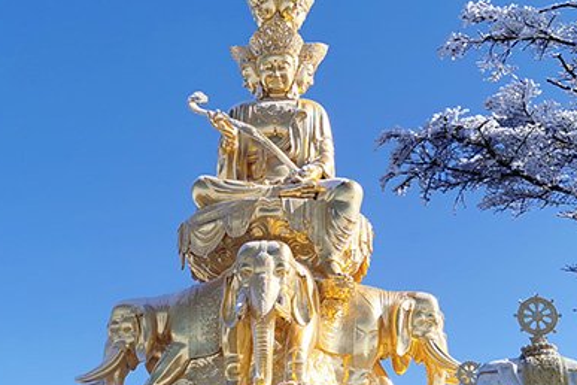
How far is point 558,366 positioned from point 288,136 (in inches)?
553

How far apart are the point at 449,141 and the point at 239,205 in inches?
398

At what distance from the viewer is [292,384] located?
21.3 metres

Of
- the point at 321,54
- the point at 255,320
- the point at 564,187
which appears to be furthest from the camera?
the point at 321,54

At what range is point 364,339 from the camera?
22984 mm

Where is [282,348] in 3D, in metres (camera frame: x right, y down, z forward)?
(-0.12, 3.00, 22.14)

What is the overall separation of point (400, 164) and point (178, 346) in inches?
398

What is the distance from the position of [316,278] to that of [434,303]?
2.55 metres

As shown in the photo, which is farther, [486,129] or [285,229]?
[285,229]

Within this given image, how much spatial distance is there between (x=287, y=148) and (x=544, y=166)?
12198mm

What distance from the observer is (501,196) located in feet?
44.3

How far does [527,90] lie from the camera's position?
13.7 metres

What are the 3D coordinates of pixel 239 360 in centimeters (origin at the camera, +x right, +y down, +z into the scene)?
(-94, 319, 2188)

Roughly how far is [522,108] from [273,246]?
30.0 feet

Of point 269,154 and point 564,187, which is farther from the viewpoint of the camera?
point 269,154

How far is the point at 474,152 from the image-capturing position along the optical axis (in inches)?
531

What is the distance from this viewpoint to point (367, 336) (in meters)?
23.0

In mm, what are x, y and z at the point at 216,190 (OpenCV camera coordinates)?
(-1470, -42, 23859)

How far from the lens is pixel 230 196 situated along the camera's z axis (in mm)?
23783

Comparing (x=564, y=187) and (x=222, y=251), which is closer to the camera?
(x=564, y=187)

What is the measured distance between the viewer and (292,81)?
26.4m

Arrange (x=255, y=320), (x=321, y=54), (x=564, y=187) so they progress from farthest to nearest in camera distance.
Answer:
(x=321, y=54)
(x=255, y=320)
(x=564, y=187)

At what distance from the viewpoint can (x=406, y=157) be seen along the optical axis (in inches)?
544
